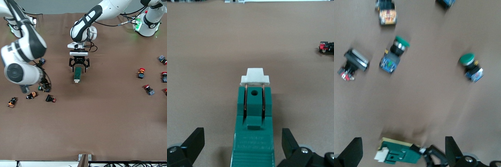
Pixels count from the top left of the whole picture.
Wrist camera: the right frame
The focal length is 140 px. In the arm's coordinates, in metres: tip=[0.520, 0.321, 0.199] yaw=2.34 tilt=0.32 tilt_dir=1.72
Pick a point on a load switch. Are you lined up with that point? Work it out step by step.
Load switch: at (399, 154)
Spot straight below the gripper: (386, 89)
Error right in the image ≈ 0.018 m
Error up in the image ≈ -0.169 m
Image right, in the arm's axes = (cos(yaw), sin(yaw)) = (cos(2.34), sin(2.34)) = (-0.696, 0.718)
Image up, in the arm's axes = (-sin(yaw), cos(yaw)) = (-0.718, -0.696)
Move = error right · image right + error up · image up = 0.018 · (-0.696, 0.718) + (-0.169) · (-0.718, -0.696) = (0.109, 0.131) m
Target = tip + move = (0.520, 0.321) + (0.109, 0.131) = (0.629, 0.452) m
Length of the move = √(0.109² + 0.131²) = 0.170 m
Lined up (within 0.02 m)? 0.170 ≥ 0.02, so no
